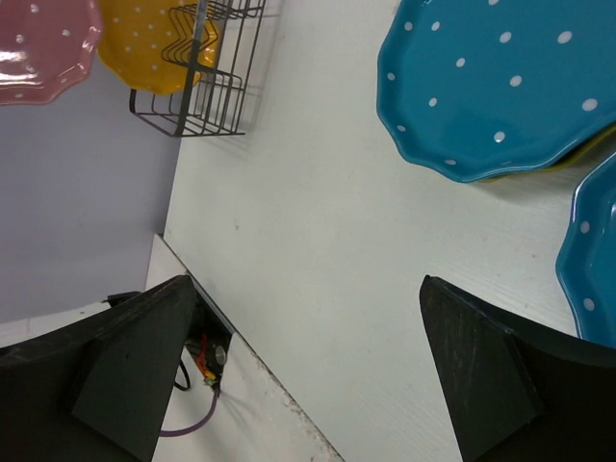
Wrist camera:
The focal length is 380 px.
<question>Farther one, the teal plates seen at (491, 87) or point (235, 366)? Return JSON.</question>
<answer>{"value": "point (235, 366)"}</answer>
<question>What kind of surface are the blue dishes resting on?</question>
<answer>a plain white tabletop</answer>
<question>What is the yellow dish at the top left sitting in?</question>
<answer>a dark wire rack</answer>
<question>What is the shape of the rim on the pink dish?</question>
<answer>wavy, scalloped</answer>
